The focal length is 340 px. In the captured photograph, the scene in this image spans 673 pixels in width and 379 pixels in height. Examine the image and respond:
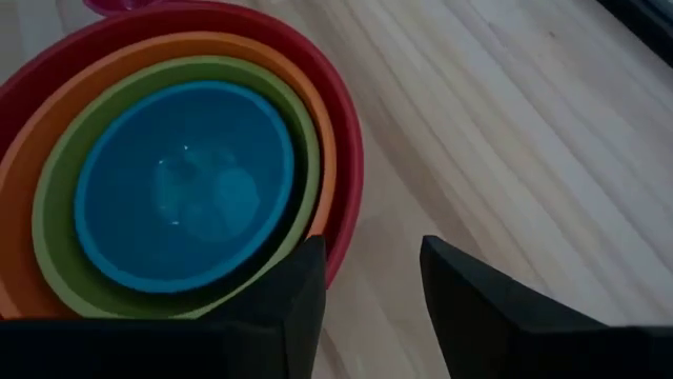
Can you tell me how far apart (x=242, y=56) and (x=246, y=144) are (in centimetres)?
6.4

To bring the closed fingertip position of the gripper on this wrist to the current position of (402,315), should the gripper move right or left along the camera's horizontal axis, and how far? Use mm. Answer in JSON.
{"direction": "right", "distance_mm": 40}

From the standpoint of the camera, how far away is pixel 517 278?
10.48 inches

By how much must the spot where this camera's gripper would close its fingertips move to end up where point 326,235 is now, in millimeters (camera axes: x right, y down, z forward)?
(-17, 6, 83)

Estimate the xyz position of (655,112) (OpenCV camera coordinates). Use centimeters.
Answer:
(28.5, -7.1, 30.4)

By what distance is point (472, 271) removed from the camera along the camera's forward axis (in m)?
0.078

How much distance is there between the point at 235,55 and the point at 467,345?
0.798 feet

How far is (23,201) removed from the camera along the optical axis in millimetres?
227

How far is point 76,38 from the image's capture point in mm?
245

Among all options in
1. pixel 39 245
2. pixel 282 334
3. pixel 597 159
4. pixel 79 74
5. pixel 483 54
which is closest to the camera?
pixel 282 334

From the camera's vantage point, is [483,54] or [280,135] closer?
[280,135]

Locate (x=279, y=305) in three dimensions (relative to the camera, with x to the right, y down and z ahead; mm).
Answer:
(-11, 21, 64)

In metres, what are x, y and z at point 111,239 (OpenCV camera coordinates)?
(-0.154, 0.033, 0.232)

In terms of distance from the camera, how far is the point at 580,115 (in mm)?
310

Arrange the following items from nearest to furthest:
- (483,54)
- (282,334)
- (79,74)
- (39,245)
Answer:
(282,334) < (39,245) < (79,74) < (483,54)

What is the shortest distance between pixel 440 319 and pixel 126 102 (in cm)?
27.1

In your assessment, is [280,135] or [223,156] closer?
[280,135]

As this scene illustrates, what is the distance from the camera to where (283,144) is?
231 mm

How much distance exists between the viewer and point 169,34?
0.253m

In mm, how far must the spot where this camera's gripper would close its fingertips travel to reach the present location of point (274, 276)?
41

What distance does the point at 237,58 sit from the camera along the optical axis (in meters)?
0.249

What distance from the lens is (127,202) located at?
0.830ft

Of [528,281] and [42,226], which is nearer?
[42,226]

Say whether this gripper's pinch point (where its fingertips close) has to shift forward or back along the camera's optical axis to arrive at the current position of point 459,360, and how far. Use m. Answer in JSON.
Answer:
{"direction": "back", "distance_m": 0.031}

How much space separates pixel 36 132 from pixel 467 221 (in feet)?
1.082

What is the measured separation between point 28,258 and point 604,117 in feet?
1.508

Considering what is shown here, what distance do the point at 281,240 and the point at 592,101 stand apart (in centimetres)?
31.2
